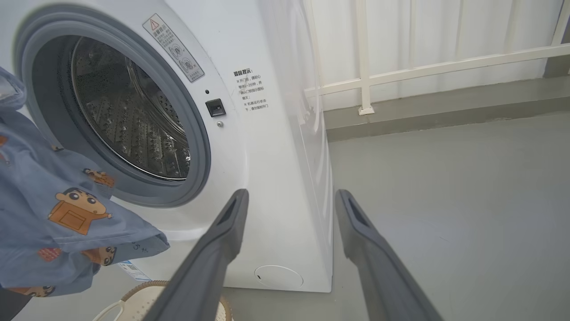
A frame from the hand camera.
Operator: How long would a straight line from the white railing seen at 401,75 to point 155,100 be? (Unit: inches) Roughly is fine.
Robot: Roughly 38 in
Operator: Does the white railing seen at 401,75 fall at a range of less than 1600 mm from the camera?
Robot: Yep
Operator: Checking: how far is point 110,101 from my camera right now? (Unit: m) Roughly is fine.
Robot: Roughly 0.55 m
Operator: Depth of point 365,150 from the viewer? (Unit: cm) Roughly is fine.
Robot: Roughly 93 cm
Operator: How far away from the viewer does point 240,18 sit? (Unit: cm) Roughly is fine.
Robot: Roughly 21 cm
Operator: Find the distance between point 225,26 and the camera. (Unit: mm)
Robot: Roughly 211 mm
